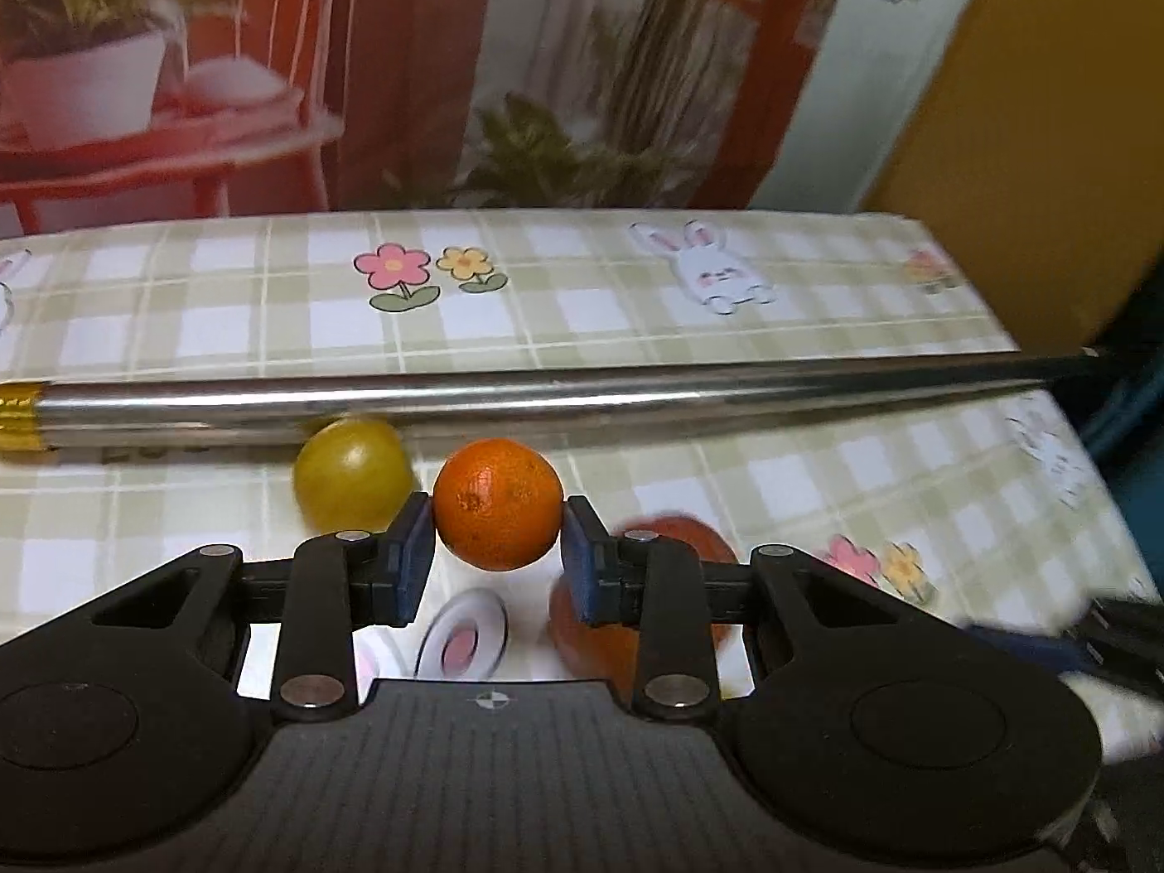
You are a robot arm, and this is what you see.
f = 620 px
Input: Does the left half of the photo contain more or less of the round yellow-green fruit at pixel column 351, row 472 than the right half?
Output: More.
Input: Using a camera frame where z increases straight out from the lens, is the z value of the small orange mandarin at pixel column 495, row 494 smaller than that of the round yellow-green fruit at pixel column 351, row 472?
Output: Yes.
